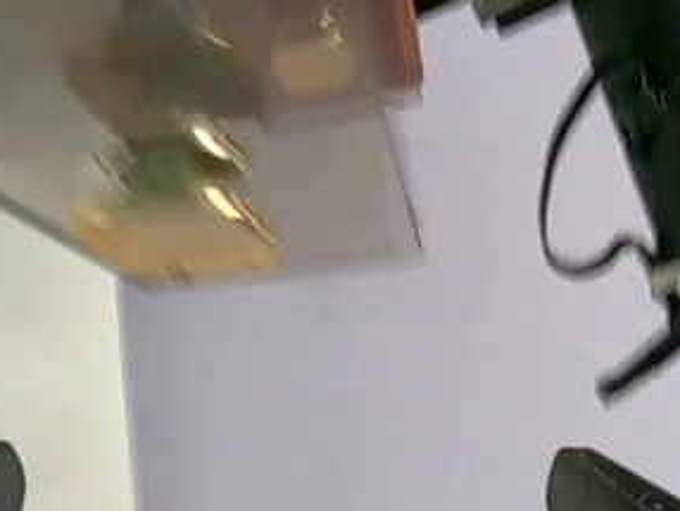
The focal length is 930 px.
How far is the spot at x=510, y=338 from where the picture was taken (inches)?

Approx. 26.9 in.

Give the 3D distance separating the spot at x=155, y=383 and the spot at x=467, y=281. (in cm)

Approx. 24.9 cm.

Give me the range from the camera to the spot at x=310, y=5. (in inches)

Approx. 12.2 in.

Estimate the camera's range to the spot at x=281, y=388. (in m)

Approx. 0.698 m.

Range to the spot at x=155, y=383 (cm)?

Approx. 70.9 cm.

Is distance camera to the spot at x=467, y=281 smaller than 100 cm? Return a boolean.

True

